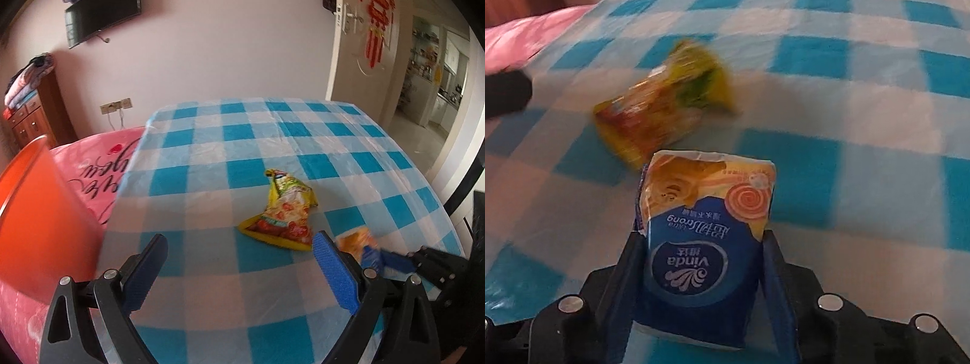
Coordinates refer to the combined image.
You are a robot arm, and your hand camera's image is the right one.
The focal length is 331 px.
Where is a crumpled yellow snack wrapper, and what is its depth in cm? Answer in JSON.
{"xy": [669, 98], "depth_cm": 17.8}
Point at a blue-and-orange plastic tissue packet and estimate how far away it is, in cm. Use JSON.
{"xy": [703, 232], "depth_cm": 11.2}
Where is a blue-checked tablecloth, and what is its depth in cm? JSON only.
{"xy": [944, 124], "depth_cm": 15.8}
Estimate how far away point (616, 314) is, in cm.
7.6
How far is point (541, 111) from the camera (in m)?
0.256
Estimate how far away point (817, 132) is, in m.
0.175
